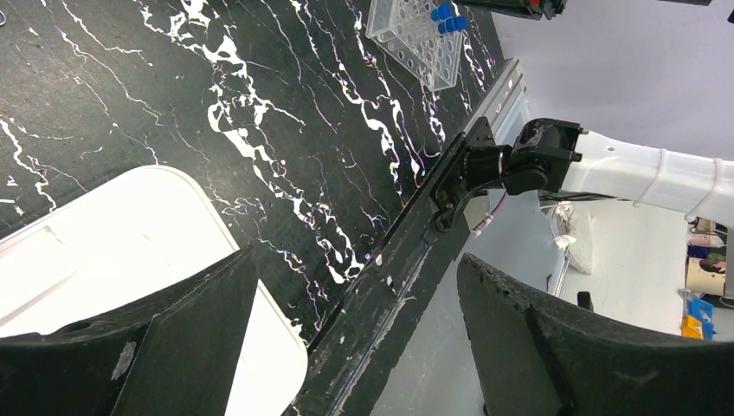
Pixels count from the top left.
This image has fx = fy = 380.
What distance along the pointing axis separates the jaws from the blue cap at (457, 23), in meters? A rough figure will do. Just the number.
0.29

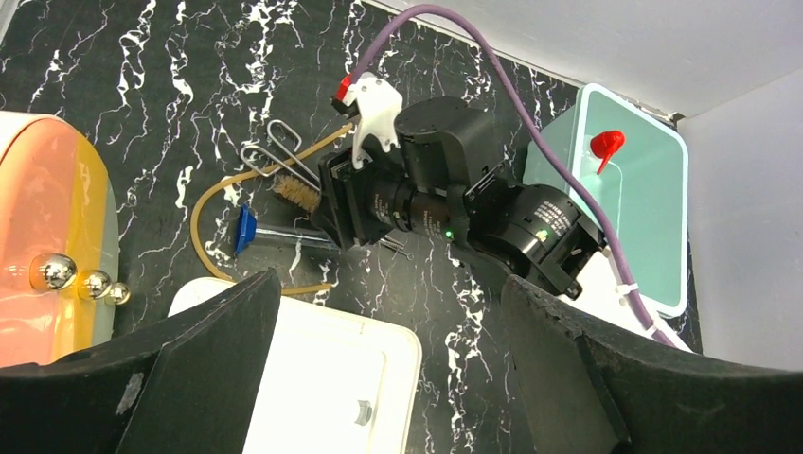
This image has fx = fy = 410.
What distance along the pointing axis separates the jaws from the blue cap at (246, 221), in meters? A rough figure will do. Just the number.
0.22

